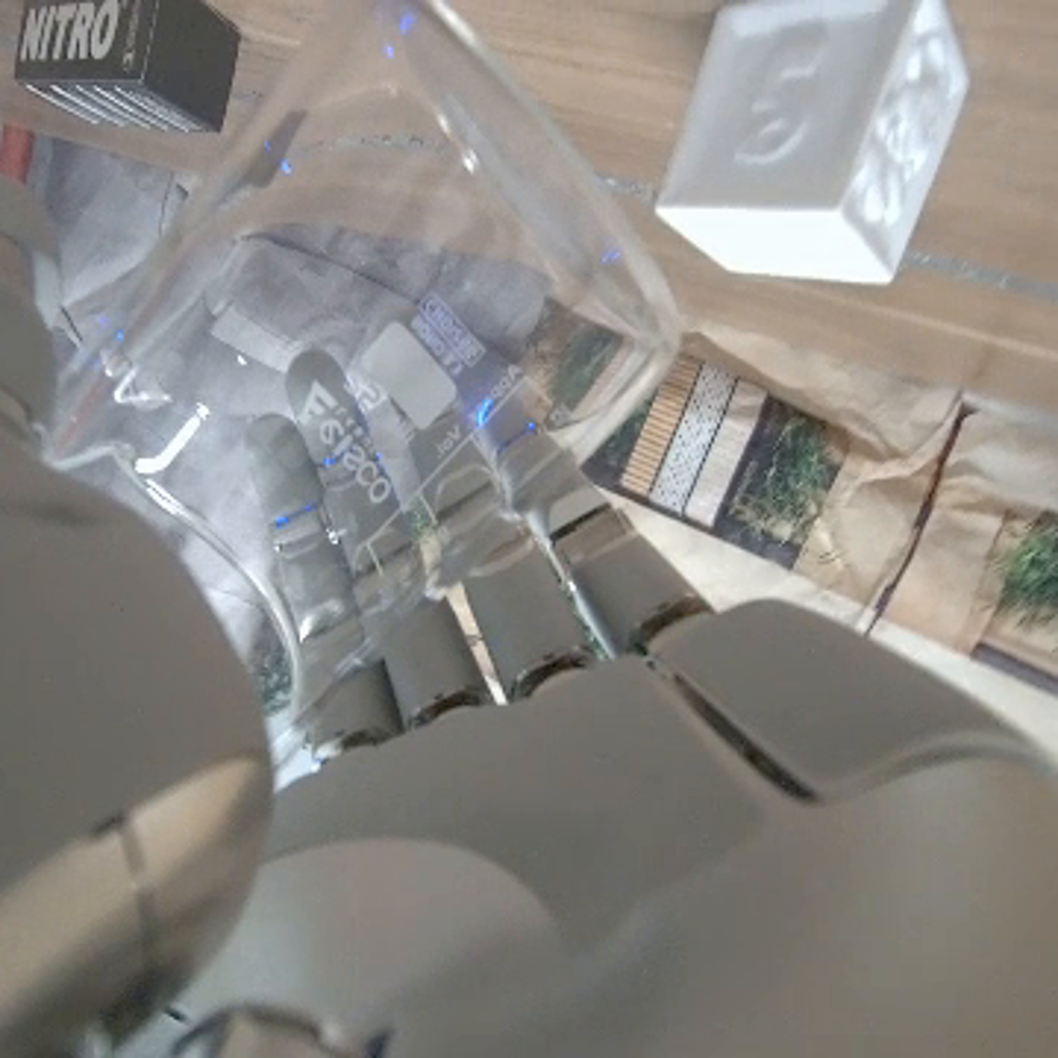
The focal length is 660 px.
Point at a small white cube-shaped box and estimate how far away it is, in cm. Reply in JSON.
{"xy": [836, 74], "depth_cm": 16.6}
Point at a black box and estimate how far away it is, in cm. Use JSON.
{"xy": [130, 60], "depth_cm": 28.1}
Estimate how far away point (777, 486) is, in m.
0.571
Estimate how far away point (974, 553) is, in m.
0.545
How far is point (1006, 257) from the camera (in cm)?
28.4
